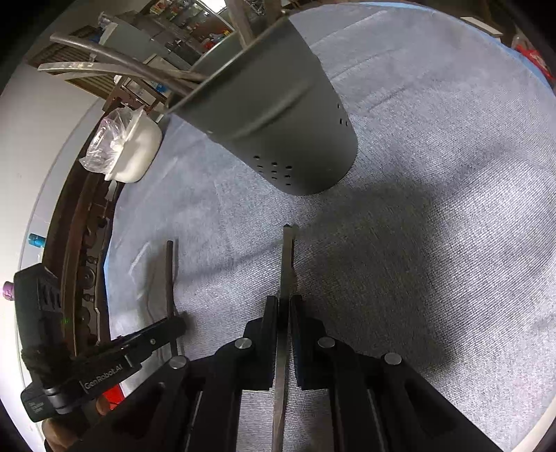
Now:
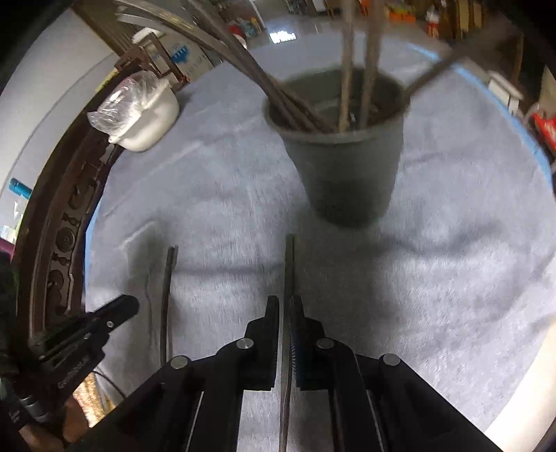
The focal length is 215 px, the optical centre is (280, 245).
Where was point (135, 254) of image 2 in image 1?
[139, 276]
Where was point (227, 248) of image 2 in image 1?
[202, 250]
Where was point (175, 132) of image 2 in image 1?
[160, 154]
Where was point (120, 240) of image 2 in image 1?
[128, 265]
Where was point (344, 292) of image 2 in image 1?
[318, 273]
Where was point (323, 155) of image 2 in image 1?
[204, 114]
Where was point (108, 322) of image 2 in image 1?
moved
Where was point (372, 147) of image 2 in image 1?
[248, 78]
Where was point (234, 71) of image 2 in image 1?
hidden
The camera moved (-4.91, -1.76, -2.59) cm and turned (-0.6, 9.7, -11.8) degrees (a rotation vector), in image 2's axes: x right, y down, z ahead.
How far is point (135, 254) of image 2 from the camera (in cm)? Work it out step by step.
In image 1: (139, 276)
Lens distortion: too large to triangulate
Depth by eye ≈ 24.6 cm
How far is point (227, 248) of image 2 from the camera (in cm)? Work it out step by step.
In image 1: (202, 250)
Lens distortion: small
Corrected for the turn = (202, 250) rotated by (0.6, -9.7, 11.8) degrees = (159, 227)
Disparity in x = 159 − 227 = -68 px
Pixels from centre = 159 − 280 = -121 px
Depth = (focal length × move right − pixels from centre × move ahead) ÷ disparity = (215 × (-4.91) − (-121) × (-2.59)) ÷ (-68) = (-1055.65 − 313.39) ÷ (-68) = -1369.04 ÷ (-68) = 20.1 cm
